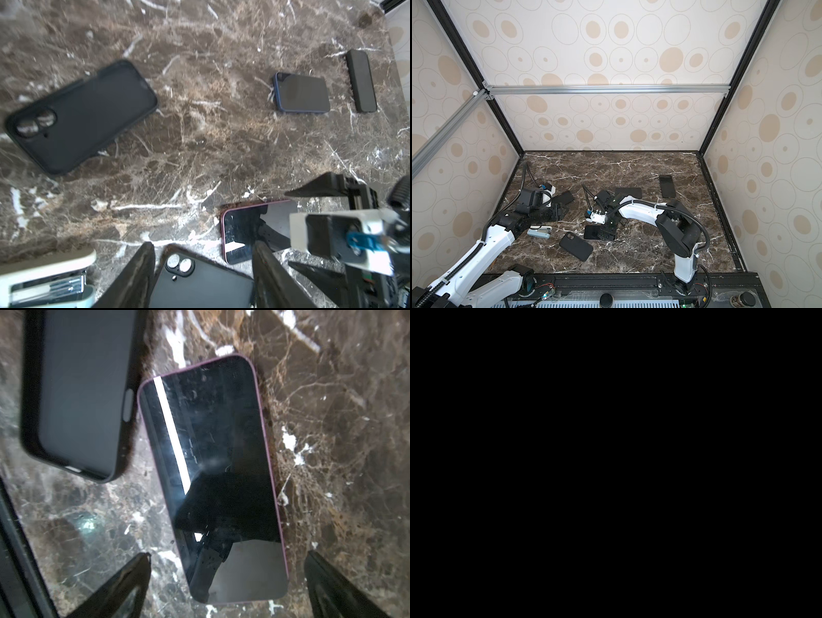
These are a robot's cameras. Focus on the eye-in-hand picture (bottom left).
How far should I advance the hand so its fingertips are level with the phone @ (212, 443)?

3.7 centimeters

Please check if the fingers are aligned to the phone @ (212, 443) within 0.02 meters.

No

